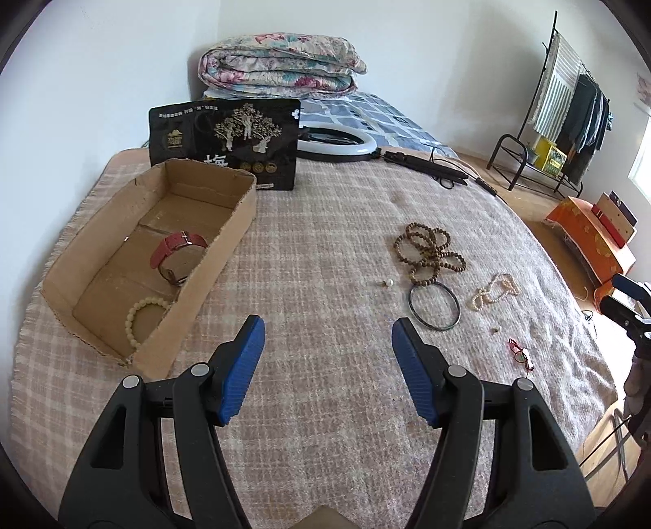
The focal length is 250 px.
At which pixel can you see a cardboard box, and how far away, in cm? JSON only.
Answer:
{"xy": [240, 216], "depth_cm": 26.5}

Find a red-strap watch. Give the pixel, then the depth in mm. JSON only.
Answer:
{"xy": [175, 248], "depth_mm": 202}

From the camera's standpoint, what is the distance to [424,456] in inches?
6.12

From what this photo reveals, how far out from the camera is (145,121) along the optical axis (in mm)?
516

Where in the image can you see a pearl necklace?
(494,291)

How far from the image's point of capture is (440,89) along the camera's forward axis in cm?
141.8

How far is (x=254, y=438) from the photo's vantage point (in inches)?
6.18

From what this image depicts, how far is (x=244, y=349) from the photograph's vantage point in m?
0.087

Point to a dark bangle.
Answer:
(434, 305)

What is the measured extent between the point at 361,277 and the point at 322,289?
0.159 feet

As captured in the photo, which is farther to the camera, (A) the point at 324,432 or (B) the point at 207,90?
(B) the point at 207,90

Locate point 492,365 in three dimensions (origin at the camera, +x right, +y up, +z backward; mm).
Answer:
(191, -124, -222)

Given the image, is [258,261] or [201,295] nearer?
[201,295]

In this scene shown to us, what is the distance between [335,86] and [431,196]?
0.853 metres

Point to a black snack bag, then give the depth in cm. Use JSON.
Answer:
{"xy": [228, 143], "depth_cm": 32.2}

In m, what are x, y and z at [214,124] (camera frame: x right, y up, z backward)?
(-0.160, 0.189, -0.299)

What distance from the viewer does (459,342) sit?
24.1 cm

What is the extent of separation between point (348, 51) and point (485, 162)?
1.709 meters

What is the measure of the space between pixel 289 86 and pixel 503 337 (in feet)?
3.874

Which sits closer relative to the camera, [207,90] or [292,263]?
[292,263]

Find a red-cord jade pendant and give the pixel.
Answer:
[521,354]

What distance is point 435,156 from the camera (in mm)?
621

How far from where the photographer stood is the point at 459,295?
0.945 feet
